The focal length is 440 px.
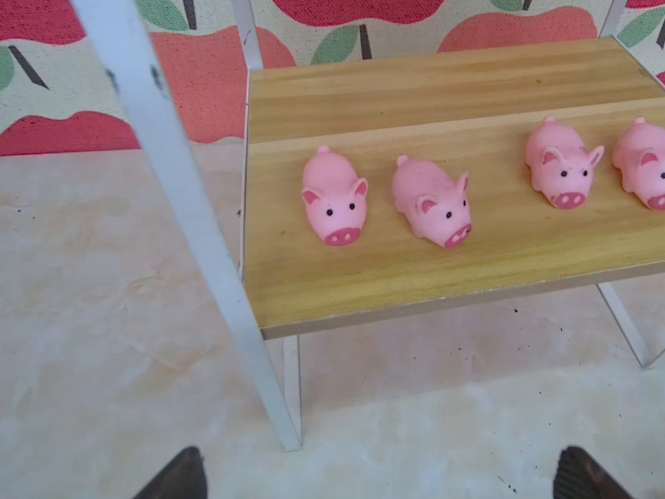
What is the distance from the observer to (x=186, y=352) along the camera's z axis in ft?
1.25

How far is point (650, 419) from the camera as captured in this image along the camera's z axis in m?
0.31

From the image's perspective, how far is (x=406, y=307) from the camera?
206mm

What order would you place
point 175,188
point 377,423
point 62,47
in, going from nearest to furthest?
point 175,188 → point 377,423 → point 62,47

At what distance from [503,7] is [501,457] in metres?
0.39

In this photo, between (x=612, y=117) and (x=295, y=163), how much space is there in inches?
8.21

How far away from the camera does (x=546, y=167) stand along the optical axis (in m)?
0.22

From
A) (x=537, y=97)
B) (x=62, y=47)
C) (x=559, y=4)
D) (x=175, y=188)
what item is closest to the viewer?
(x=175, y=188)

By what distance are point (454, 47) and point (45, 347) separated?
462 mm

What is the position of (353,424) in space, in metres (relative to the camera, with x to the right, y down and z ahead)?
(0.018, 0.120, 0.334)

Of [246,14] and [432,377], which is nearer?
[246,14]

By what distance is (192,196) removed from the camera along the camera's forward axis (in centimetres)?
13.6

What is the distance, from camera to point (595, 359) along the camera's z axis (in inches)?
13.35

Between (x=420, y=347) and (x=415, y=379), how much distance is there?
25mm

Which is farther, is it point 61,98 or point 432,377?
point 61,98

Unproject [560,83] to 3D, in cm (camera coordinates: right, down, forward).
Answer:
(16.2, -11.0, 28.7)

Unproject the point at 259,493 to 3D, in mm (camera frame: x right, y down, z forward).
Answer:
(-47, 153, 316)

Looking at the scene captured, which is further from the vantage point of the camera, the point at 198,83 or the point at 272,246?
the point at 198,83

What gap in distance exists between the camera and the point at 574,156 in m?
0.21

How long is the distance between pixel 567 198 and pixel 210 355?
293 millimetres

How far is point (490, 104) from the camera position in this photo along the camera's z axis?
0.919 ft

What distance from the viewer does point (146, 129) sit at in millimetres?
118

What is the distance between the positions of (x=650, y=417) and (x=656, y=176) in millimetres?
197
